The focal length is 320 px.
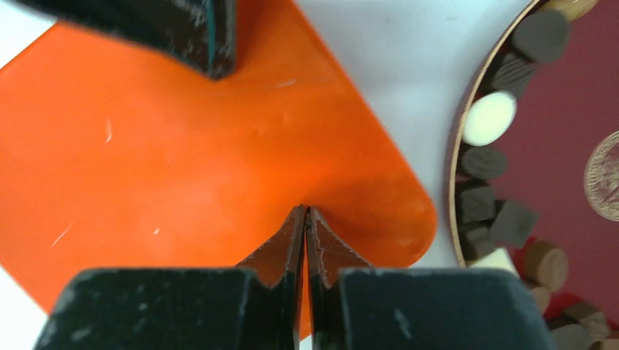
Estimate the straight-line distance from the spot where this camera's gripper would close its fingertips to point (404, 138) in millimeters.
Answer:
104

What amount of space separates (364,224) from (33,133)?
0.509 ft

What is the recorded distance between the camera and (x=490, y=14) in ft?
0.686

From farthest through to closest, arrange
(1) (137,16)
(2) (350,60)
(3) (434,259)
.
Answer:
(3) (434,259)
(2) (350,60)
(1) (137,16)

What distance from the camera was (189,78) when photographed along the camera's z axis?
0.138m

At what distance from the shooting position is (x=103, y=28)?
9.2cm

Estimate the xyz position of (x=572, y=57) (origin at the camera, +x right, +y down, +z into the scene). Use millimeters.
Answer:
(180, -80, 212)

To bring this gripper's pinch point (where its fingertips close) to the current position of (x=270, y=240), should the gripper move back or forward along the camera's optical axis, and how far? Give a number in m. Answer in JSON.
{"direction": "back", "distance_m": 0.049}

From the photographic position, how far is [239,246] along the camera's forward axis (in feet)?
0.491

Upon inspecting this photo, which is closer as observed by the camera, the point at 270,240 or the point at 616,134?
the point at 270,240

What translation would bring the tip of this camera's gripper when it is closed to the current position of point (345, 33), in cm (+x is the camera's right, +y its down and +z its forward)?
(2.6, -10.9, 5.4)

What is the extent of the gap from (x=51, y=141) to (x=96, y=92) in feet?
0.102

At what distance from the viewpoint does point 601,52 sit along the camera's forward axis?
21.4cm

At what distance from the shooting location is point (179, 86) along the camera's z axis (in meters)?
0.138

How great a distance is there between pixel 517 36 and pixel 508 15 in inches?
1.16

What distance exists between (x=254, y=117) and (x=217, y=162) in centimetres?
2.6

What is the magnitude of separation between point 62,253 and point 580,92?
32.6 cm

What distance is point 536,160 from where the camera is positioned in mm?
220

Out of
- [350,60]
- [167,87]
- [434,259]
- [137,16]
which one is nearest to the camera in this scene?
[137,16]

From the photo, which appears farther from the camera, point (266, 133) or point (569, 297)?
point (569, 297)

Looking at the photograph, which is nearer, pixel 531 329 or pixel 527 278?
pixel 531 329

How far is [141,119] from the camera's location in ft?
0.460

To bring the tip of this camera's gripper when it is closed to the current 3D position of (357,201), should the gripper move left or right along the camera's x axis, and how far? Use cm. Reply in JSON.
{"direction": "right", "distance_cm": 2.5}

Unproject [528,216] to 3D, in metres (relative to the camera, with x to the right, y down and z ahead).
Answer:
(0.147, 0.027, 0.208)

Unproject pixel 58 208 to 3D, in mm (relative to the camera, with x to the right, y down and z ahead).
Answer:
(-116, 15, 145)

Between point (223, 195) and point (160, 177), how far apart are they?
0.097 ft

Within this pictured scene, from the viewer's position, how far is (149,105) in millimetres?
139
